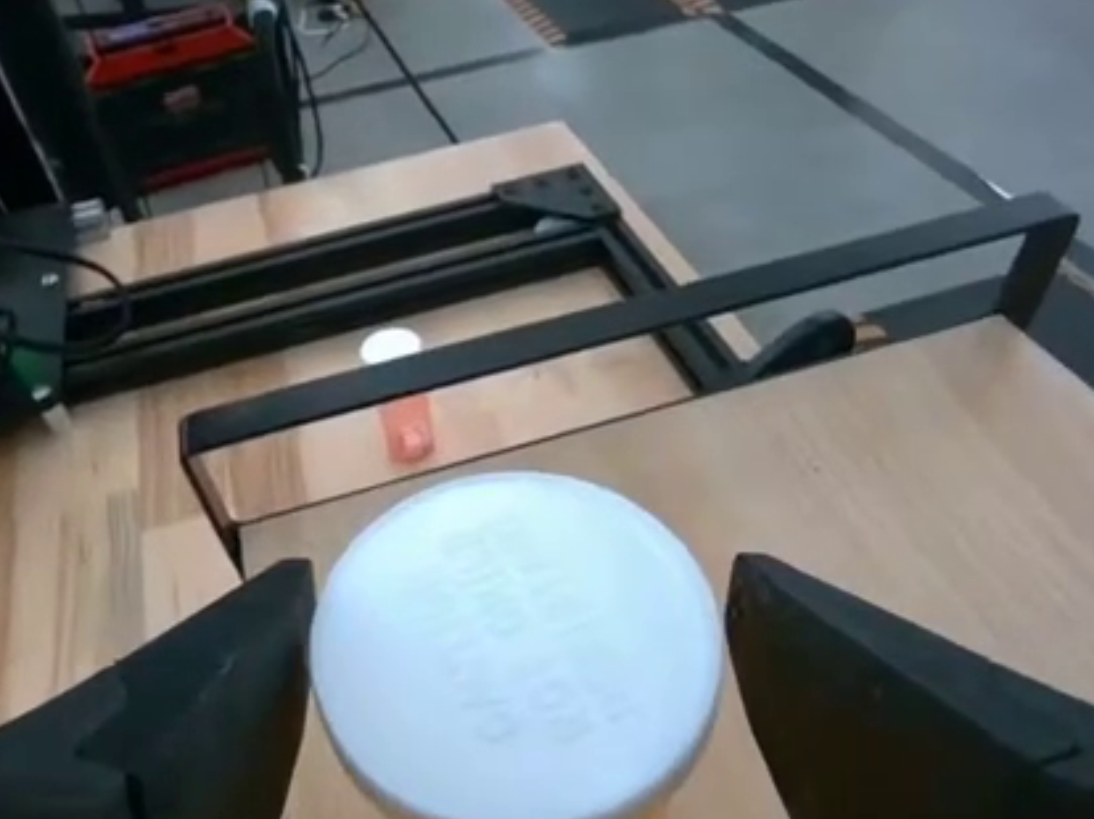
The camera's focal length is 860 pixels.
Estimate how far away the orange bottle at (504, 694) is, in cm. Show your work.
Actual size ≈ 4.2 cm
Edges: (315, 694), (720, 694)
Size in the image = 720 − 315 = 405 px
Depth = focal length × actual size / size in the image = 860 × 4.2 / 405 = 8.9 cm
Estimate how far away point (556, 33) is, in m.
2.868
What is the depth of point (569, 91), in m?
2.604
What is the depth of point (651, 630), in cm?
9.2
